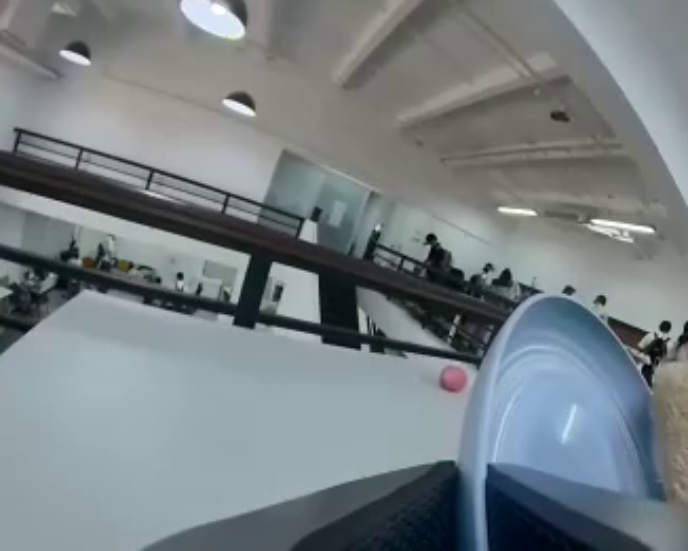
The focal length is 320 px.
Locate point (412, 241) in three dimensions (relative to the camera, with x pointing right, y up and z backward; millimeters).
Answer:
(1435, 742, -6805)

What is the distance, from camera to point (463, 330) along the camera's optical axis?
4.188 metres

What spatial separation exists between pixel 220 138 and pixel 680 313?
846.1 centimetres

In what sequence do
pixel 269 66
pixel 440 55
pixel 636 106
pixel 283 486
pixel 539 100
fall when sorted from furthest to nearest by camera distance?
pixel 269 66
pixel 440 55
pixel 539 100
pixel 636 106
pixel 283 486

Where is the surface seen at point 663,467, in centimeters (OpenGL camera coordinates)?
(18.4, -11.8, -10.7)

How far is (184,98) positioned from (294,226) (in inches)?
122.91

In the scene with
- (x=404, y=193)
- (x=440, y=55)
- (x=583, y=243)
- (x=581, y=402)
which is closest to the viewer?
(x=581, y=402)

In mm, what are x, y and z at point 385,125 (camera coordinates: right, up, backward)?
(702, 3049, -6305)

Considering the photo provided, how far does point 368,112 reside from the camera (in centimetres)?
616.6

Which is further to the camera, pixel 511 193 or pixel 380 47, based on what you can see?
pixel 511 193

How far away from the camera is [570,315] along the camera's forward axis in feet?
0.460

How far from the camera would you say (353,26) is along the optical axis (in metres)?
3.902

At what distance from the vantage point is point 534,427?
129mm

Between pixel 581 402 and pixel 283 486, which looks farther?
pixel 283 486

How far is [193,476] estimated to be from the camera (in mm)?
346

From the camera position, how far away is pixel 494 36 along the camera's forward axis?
2.350m

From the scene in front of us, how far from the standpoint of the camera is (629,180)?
3358 mm

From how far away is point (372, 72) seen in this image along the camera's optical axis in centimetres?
496.4

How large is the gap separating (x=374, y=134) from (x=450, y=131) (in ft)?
5.134

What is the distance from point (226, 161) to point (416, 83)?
3.593 m

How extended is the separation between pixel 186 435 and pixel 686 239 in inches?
129.59

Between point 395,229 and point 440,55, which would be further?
point 395,229

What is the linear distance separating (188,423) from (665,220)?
5847mm
